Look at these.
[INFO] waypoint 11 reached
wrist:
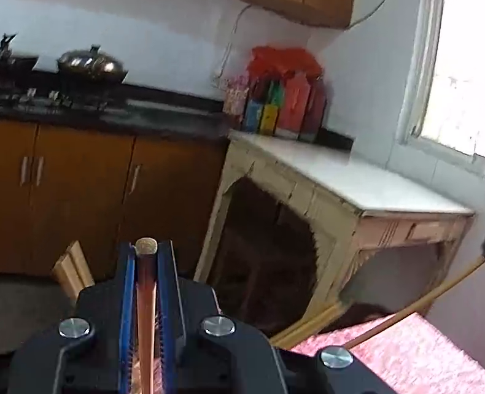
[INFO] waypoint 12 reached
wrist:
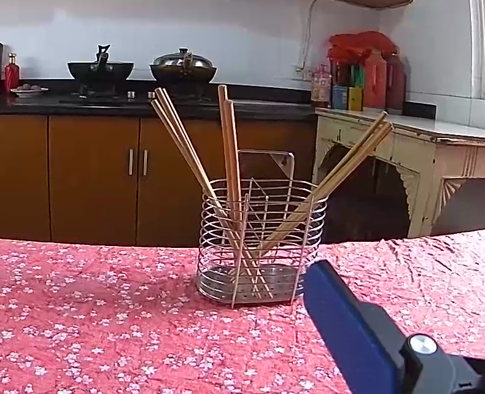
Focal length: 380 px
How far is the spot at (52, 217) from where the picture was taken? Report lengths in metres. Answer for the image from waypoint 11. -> I'd estimate 1.34 meters.
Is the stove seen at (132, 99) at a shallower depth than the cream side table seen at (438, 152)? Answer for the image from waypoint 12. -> no
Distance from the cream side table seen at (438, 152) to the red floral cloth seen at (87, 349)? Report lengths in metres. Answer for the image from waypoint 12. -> Roughly 0.95 meters.
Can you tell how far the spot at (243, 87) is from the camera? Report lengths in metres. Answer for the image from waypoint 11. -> 2.07 meters.
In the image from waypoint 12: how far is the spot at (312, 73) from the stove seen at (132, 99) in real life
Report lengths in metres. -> My estimate is 1.17 meters.
